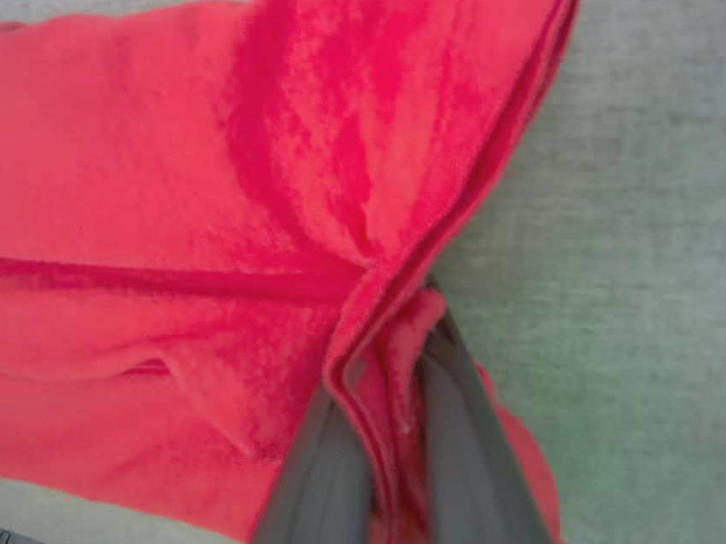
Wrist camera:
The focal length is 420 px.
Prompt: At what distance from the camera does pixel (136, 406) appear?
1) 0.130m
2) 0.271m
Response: 1

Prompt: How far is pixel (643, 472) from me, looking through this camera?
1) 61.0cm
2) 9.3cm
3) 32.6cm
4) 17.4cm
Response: 2

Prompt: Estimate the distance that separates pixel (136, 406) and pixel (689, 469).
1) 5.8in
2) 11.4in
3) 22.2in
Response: 1

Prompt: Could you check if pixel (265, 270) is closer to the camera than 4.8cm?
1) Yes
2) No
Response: 2

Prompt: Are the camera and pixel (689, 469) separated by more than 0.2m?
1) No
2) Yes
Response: 1

